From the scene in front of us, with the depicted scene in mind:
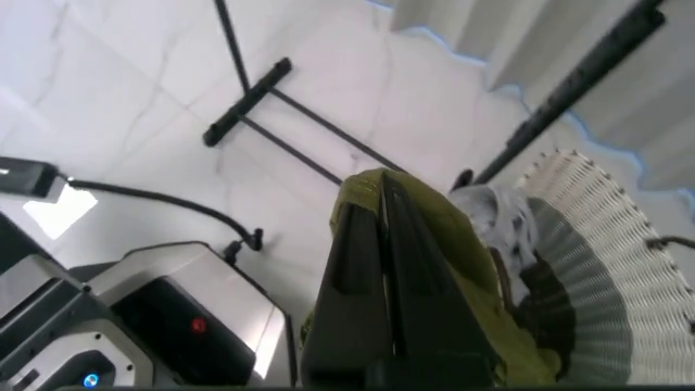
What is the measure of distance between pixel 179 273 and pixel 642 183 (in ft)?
4.599

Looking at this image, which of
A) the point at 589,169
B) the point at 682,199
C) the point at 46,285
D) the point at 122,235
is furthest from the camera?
the point at 682,199

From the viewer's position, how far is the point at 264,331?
2.238 ft

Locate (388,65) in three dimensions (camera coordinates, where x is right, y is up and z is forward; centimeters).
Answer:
(16.7, 46.1, 126.9)

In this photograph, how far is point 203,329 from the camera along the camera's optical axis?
26.52 inches

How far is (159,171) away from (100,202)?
0.180 m

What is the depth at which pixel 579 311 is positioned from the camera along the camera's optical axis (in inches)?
30.70

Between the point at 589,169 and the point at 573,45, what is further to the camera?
the point at 573,45

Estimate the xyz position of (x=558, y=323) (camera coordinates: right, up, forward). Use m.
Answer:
(0.516, -0.310, 0.821)

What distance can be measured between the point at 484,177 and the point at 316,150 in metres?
0.558

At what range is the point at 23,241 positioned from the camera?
502mm

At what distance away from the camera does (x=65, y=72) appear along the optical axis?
1.159 meters

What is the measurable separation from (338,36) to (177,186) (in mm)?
784

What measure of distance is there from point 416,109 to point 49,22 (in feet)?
4.378

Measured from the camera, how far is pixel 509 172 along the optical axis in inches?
44.48

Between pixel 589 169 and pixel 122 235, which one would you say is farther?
pixel 122 235

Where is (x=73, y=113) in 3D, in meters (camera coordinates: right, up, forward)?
(-0.853, 0.252, 1.103)

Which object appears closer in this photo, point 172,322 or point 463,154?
point 172,322

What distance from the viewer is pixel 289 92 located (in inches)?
47.25

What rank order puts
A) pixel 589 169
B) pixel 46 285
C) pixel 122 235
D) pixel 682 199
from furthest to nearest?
pixel 682 199
pixel 122 235
pixel 589 169
pixel 46 285

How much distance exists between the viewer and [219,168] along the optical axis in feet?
3.528

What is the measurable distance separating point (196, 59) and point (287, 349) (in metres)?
1.035

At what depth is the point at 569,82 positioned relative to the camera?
469mm
